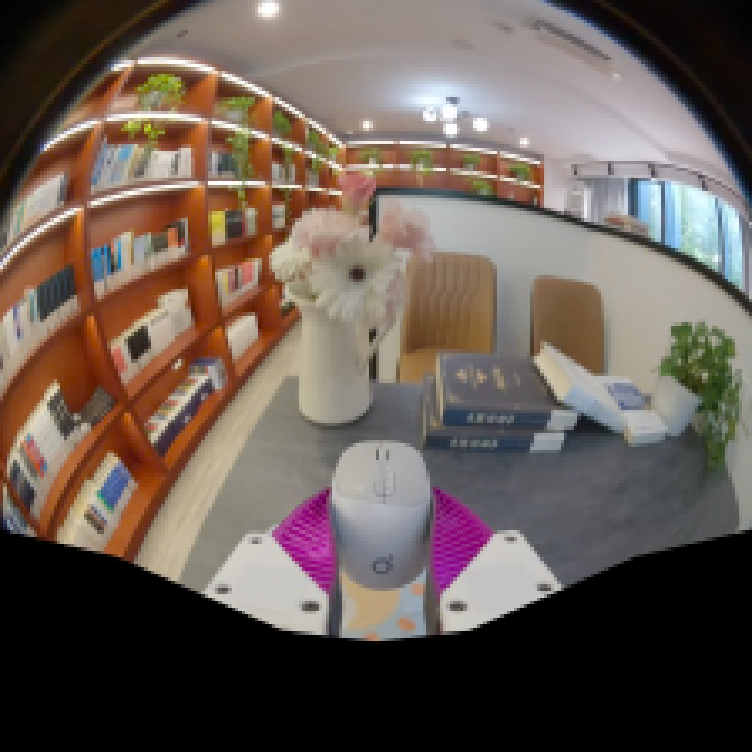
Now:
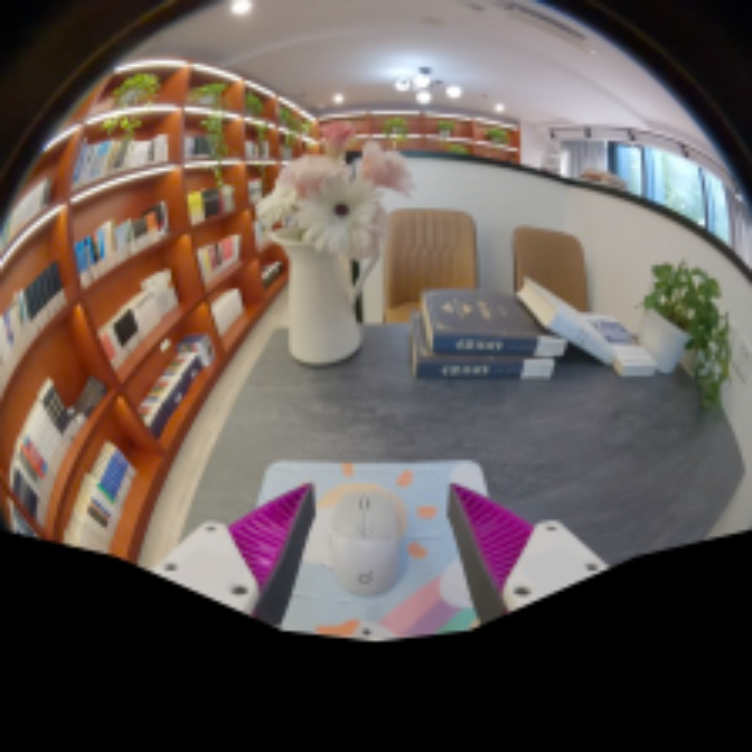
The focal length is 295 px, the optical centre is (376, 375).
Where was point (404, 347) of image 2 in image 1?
[415, 412]
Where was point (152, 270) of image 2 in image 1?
[170, 287]
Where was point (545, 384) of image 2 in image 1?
[553, 457]
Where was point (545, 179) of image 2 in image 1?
[568, 224]
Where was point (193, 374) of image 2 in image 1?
[203, 396]
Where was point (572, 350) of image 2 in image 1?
[584, 422]
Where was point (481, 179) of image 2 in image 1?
[505, 223]
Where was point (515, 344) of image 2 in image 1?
[526, 417]
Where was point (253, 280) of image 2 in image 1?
[271, 306]
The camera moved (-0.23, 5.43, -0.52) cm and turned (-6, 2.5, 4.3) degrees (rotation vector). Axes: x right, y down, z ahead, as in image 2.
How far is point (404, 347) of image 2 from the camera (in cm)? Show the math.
Match in image 1: (415, 412)
Lens distortion: small
Corrected for the turn = (415, 412) rotated by (6, -2.5, -4.3) degrees = (403, 378)
Shift in y = 378 − 347 = 31 px
Pixels from centre = 378 − 375 = 3 px
Depth = (focal length × move down − pixels from centre × move ahead) ÷ shift = (295 × 5.43 − 3 × (-0.52)) ÷ 31 = (1601.85 − (-1.56)) ÷ 31 = 1603.41 ÷ 31 = 51.7 cm
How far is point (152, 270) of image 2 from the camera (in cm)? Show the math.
Match in image 1: (170, 287)
Lens distortion: too large to triangulate
Depth by eye ≈ 124.0 cm
